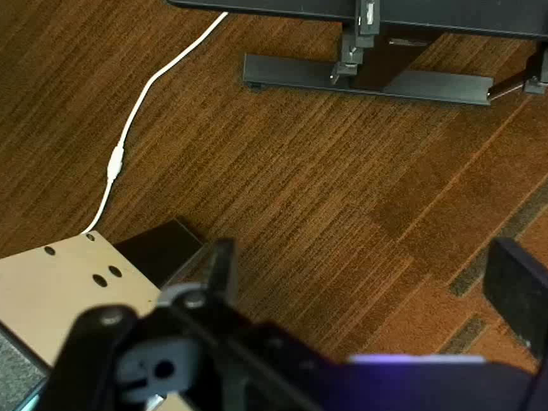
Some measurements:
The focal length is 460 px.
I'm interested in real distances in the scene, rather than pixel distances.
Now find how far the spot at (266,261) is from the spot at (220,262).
41.3 in
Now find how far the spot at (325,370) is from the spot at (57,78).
52.0 in
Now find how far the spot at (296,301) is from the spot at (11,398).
33.6 in
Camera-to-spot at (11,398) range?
14.8 in
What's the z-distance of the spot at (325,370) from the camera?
3.4 in
